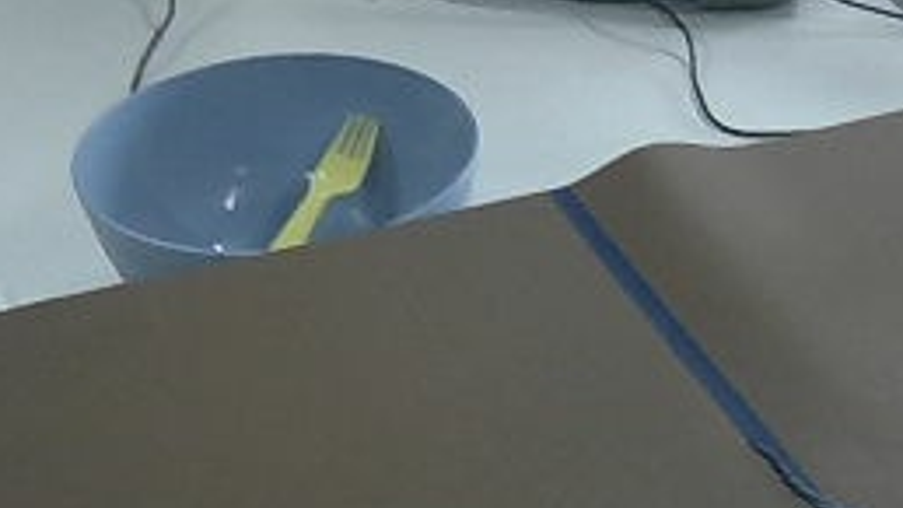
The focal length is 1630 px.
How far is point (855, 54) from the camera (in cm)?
104.9
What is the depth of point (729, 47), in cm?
106.0
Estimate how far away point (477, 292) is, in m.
0.666
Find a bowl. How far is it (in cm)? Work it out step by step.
Location: (190, 173)
Endpoints: (79, 193), (466, 111)
Apparent size = sqrt((466 - 79)**2 + (193 - 111)**2) = 396 px
True size ~ 19.2 cm
Depth = focal length * true size / apparent size = 1630 * 19.2 / 396 = 79.0 cm
